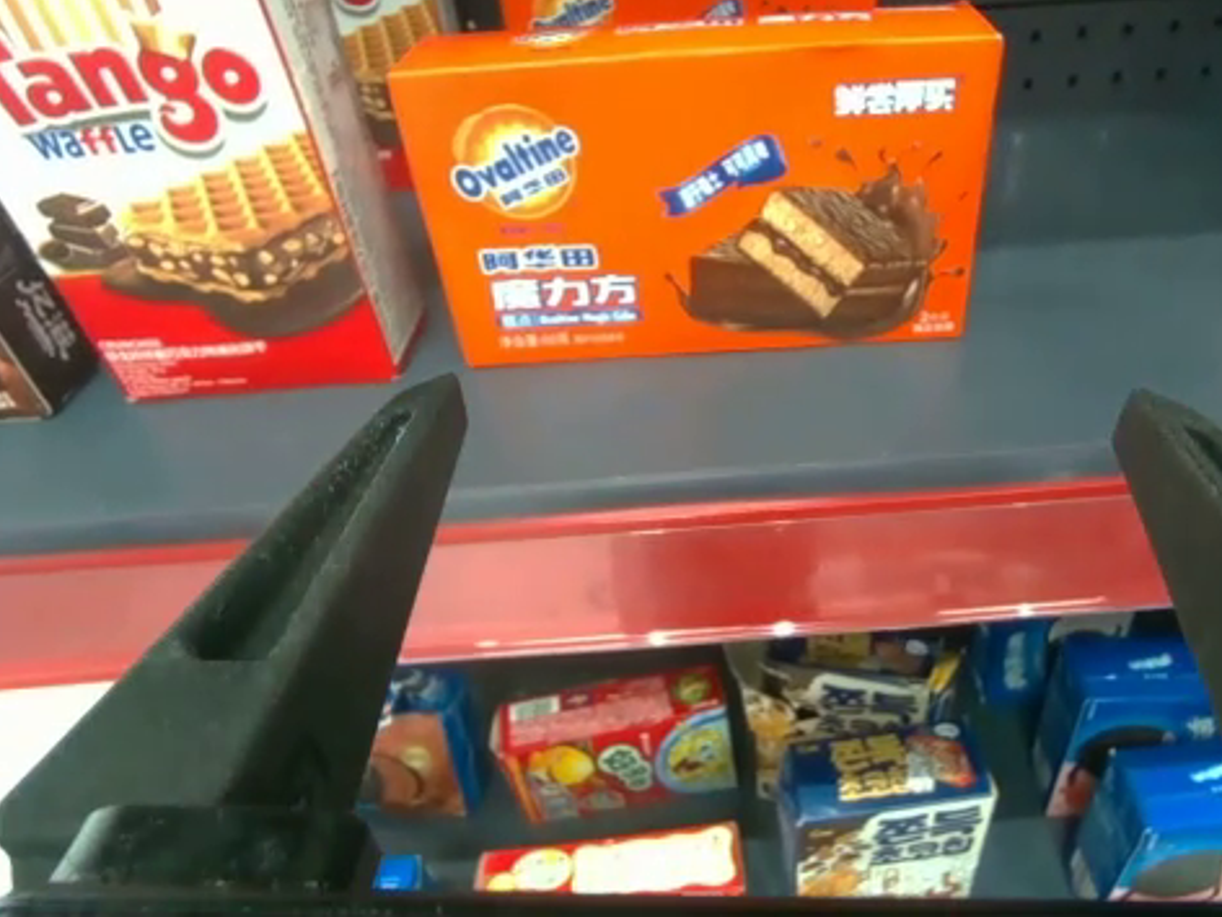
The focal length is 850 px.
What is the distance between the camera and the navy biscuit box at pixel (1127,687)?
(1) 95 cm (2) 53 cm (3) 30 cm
(2)
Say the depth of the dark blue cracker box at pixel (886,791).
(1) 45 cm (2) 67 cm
(1)
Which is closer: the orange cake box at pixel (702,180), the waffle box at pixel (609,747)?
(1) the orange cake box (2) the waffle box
(1)
